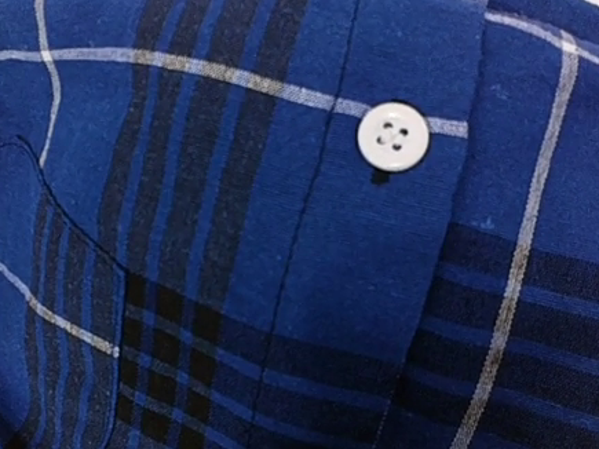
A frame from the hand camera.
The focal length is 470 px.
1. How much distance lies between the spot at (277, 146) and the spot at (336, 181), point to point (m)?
0.014 m.
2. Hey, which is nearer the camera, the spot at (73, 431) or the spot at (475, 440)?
The spot at (475, 440).
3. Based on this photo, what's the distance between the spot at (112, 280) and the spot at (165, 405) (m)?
0.032 m.
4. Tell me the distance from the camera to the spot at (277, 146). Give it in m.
0.090 m.
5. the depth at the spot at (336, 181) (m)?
0.087 m.
